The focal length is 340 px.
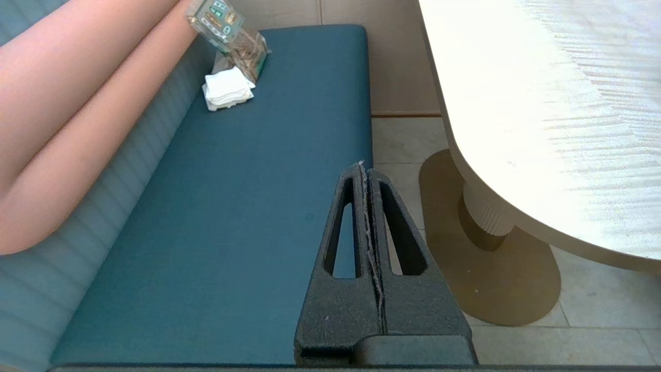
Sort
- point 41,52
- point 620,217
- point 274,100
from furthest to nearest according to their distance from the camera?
point 274,100, point 41,52, point 620,217

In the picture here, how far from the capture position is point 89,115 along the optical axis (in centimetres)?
55.8

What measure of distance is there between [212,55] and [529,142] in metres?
0.92

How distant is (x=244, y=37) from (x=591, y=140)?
0.89m

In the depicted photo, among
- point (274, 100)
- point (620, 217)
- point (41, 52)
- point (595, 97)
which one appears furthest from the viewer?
point (274, 100)

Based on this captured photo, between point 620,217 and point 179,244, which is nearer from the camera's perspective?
point 620,217

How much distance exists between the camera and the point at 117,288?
54.4cm

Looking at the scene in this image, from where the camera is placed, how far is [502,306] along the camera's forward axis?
36.41 inches

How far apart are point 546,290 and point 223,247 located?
88.3cm

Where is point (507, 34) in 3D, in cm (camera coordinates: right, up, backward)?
(26.3, 23.1, -50.0)

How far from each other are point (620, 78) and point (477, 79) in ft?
0.56

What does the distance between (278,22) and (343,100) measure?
62.0 centimetres

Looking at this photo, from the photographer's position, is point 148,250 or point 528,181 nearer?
point 528,181

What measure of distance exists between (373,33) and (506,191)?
1.11 m

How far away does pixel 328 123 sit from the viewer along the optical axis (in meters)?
0.78

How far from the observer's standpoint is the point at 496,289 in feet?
3.14

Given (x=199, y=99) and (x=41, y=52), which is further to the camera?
(x=199, y=99)

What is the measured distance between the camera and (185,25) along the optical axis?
810 millimetres

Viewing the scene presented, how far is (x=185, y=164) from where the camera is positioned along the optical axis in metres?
0.72

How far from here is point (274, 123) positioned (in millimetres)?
794

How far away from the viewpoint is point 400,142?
4.693ft

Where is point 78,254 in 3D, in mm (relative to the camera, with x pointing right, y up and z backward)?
(-405, -104, -538)

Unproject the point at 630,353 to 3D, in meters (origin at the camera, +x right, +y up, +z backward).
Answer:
(0.749, -0.408, -0.838)
